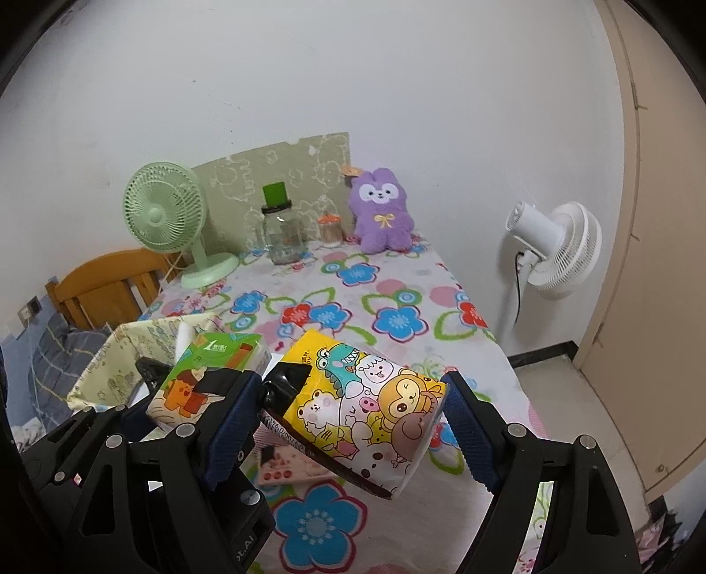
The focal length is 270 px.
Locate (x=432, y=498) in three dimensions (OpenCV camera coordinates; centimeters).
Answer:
(7.1, 17.0, 18.4)

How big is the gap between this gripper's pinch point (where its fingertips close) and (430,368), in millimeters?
211

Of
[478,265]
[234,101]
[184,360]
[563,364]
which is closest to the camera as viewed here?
[184,360]

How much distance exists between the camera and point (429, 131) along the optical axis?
23.19 inches

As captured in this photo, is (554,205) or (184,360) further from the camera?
(554,205)

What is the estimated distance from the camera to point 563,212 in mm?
559

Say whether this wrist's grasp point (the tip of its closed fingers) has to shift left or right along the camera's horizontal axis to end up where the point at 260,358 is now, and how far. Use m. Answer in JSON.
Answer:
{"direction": "left", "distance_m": 0.052}

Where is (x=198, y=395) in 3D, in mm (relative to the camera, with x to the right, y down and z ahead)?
(-79, 48, 119)

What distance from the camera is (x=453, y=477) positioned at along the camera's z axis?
0.196m

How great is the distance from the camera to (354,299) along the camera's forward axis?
46.4 centimetres

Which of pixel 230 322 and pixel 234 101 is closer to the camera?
pixel 230 322

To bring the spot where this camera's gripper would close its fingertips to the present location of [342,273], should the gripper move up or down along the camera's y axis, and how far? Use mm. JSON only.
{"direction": "up", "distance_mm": 95}

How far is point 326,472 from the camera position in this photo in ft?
0.697

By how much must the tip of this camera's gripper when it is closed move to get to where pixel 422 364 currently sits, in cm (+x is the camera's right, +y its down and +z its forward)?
(8.7, 3.9, 19.2)

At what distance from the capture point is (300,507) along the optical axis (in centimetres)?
18.9

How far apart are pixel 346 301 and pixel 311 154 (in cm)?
42.2

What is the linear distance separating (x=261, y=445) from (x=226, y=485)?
0.205 m

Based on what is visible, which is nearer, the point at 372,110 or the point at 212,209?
the point at 372,110

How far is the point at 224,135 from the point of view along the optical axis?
565mm

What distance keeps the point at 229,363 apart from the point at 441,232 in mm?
735

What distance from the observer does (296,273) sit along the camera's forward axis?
576 mm

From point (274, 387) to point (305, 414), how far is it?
0.066 feet

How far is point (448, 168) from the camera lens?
0.643 metres

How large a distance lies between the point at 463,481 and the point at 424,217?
67.3cm

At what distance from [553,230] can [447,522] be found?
0.693 meters

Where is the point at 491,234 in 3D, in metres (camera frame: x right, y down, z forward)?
(0.440, -0.214, 0.749)

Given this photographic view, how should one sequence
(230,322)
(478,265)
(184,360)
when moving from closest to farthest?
(184,360) → (230,322) → (478,265)
